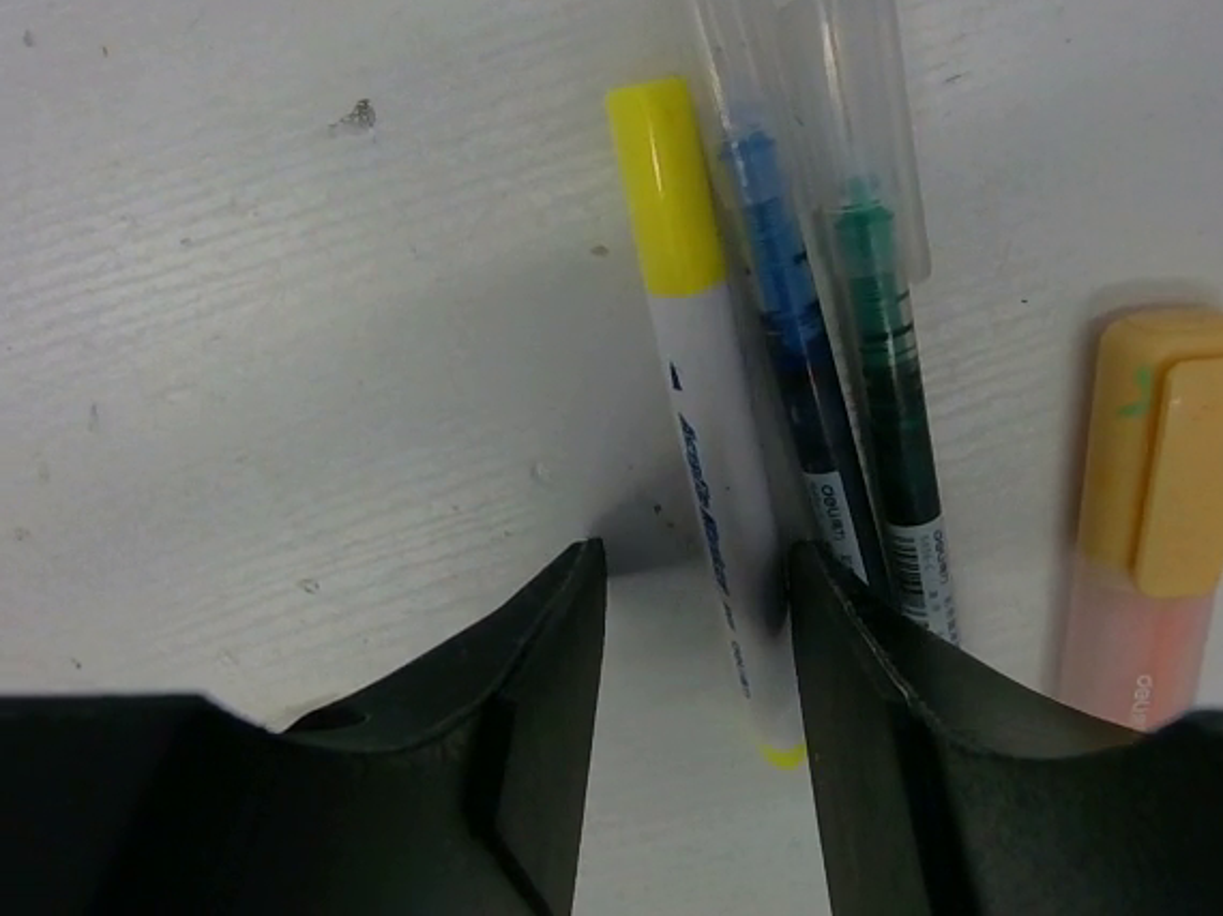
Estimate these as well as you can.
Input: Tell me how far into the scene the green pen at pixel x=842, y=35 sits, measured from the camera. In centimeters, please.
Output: 12.3 centimeters
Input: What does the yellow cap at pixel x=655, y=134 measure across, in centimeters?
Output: 1.2 centimeters
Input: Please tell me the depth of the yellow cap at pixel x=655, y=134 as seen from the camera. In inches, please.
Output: 4.6 inches
